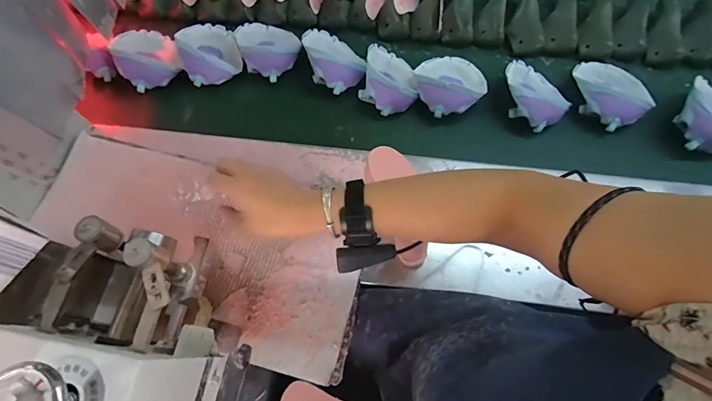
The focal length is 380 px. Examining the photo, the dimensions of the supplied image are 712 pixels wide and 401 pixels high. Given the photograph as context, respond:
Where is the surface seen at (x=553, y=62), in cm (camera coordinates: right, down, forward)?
(42.3, -29.5, 82.0)

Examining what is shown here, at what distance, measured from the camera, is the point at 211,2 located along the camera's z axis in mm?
877

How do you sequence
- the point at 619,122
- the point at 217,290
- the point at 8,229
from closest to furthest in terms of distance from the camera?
the point at 8,229 → the point at 217,290 → the point at 619,122

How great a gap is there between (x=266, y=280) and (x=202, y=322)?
0.365 feet

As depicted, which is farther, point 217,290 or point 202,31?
point 202,31

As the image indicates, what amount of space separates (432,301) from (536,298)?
0.169m

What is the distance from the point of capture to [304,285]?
1.992 ft

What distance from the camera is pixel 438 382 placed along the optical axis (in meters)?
0.379

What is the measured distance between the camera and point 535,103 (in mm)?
715

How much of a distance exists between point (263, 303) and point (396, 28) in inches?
25.05

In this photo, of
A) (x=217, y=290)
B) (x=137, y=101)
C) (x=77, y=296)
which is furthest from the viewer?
(x=137, y=101)

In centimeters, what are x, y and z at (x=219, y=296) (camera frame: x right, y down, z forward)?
(-21.8, 15.3, 61.3)

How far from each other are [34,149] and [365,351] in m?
0.642

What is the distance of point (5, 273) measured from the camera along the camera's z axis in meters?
0.359

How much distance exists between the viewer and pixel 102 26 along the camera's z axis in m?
0.752

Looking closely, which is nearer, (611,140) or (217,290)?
(217,290)

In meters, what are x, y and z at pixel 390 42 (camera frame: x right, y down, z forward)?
(0.076, -0.354, 0.859)

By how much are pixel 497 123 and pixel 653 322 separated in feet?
1.895

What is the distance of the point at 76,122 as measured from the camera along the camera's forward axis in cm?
70.7

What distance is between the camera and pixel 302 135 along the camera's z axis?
76.4 centimetres

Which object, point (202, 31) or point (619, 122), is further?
point (202, 31)

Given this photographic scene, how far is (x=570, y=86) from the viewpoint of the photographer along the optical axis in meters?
0.772

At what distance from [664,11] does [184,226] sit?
1094mm
